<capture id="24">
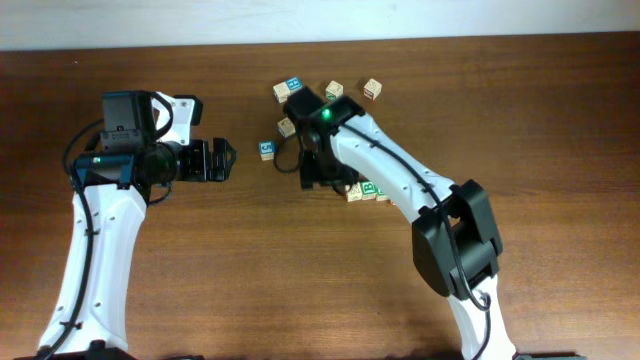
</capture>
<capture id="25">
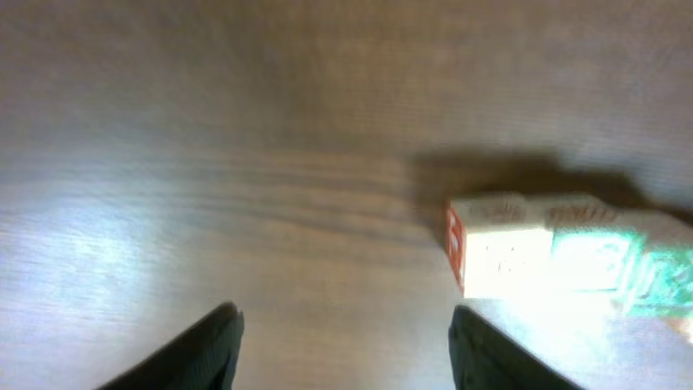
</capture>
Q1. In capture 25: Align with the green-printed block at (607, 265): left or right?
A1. For the green-printed block at (607, 265), it's right.

